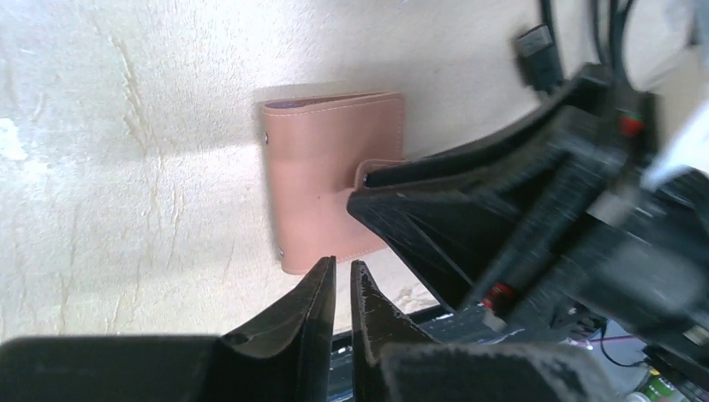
Is point x=354, y=158 less than 3.7in from the camera? True or false? False
Is point x=533, y=22 less than 20in from the camera? True or false? True
Is point x=113, y=305 less than 20in from the camera? True or false? True
Is point x=656, y=235 less than 2.1in from the camera? True or false? False
Is point x=670, y=31 less than 24in from the camera? True or false? True
Is point x=118, y=18 less than 3.6in from the camera? True or false? False
In this picture, how far from the camera is point x=519, y=228 (inches)? Digits only. 5.0
Not the pixel distance, the real one: how far is point x=113, y=305 from point x=118, y=18 (inches)? Digits only. 5.9
